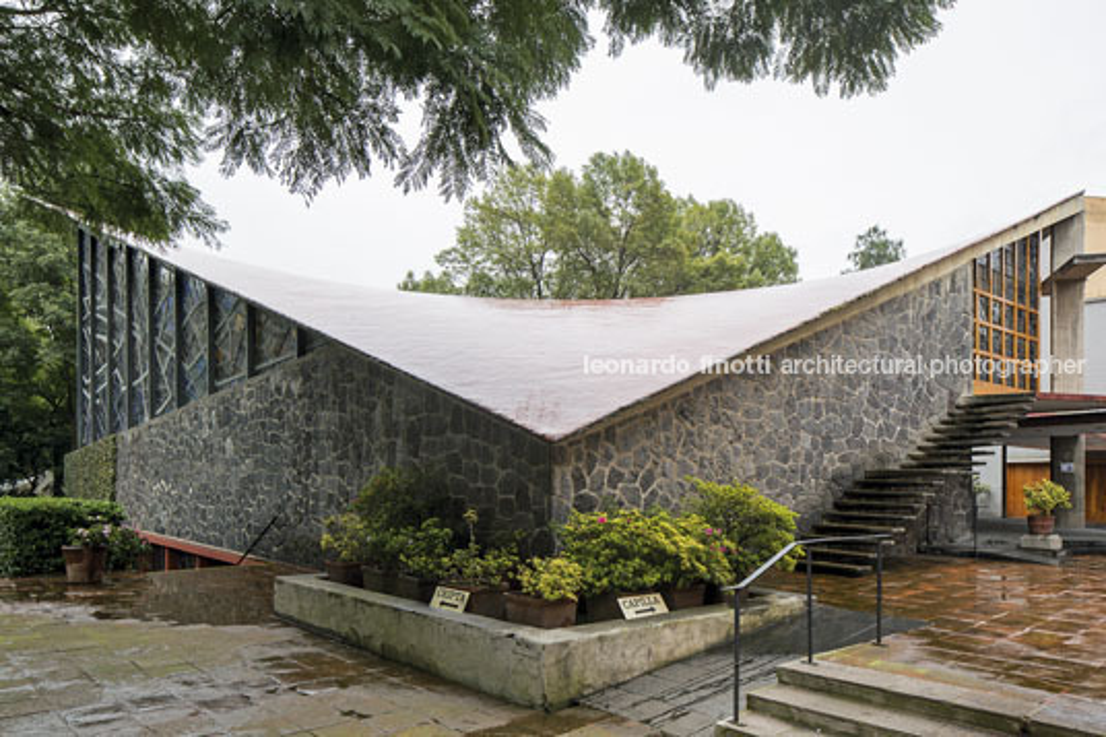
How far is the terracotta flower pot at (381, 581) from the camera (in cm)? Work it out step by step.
Opposite edges: (362, 580), (396, 580)
True span ≈ 29.4 cm
Apparent span = 396 - 362 = 34 px
Focal length ≈ 760 px
Distance from the camera = focal length · true span / apparent span = 760 · 29.4 / 34 = 657.2 cm
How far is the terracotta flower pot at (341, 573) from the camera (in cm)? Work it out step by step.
Opposite edges: (324, 568), (362, 576)
True span ≈ 35.2 cm
Apparent span = √((362 - 324)² + (576 - 568)²) = 39 px
Distance from the camera = focal length · true span / apparent span = 760 · 35.2 / 39 = 685.9 cm
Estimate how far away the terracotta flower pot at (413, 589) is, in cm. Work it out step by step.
Opposite edges: (395, 582), (433, 592)
True span ≈ 31.7 cm
Apparent span = √((433 - 395)² + (592 - 582)²) = 39 px
Distance from the camera = focal length · true span / apparent span = 760 · 31.7 / 39 = 617.7 cm
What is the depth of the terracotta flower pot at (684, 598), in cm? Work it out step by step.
Opposite edges: (661, 594), (706, 588)
True span ≈ 33.0 cm
Apparent span = √((706 - 661)² + (594 - 588)²) = 45 px
Distance from the camera = focal length · true span / apparent span = 760 · 33.0 / 45 = 557.3 cm
